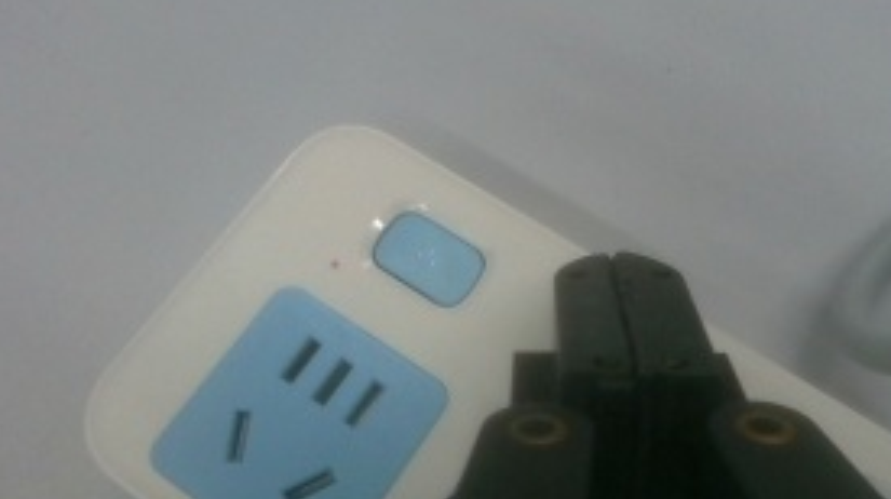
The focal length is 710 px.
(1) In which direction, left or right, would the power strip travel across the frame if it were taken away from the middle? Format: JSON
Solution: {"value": "left"}
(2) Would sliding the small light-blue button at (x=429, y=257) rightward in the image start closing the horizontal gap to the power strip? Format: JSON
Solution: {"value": "no"}
